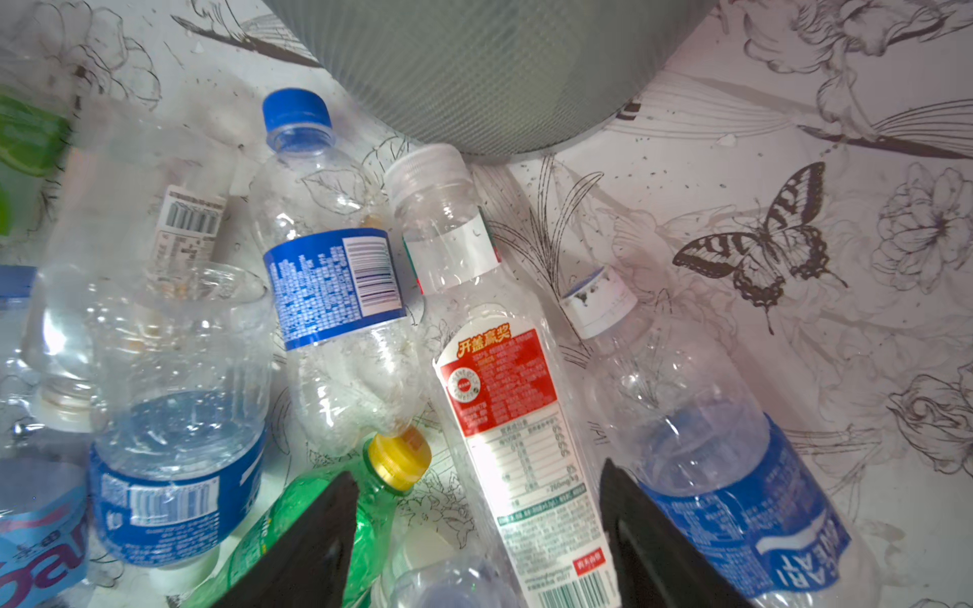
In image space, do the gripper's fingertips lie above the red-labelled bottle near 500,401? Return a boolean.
False
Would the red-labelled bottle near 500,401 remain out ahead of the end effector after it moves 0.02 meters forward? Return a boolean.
True
